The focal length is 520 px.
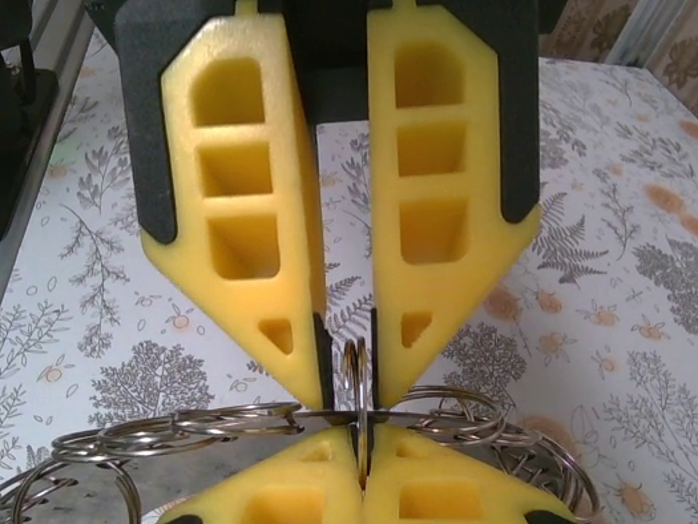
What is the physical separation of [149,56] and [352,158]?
1.247 feet

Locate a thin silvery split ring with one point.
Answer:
(355, 371)

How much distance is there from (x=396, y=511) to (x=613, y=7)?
33.67 inches

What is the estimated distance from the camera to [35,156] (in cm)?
38.8

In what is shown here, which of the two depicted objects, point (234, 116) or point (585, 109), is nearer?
point (234, 116)

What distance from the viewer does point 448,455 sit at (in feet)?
0.25

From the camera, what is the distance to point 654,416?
13.01 inches

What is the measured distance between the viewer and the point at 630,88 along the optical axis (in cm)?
66.1

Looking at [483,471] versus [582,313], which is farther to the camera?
[582,313]

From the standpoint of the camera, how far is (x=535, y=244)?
0.42m

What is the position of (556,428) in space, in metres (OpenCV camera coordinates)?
(0.126, 0.101, 0.313)

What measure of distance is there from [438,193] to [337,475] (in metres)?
0.04

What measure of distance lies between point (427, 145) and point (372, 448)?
48mm

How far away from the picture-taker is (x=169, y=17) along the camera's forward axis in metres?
0.08

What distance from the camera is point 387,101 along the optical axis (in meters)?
0.08

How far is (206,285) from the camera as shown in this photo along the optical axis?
0.08 m

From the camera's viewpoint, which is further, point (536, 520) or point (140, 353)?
point (140, 353)

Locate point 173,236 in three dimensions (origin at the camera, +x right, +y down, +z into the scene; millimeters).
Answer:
(-27, -4, 81)
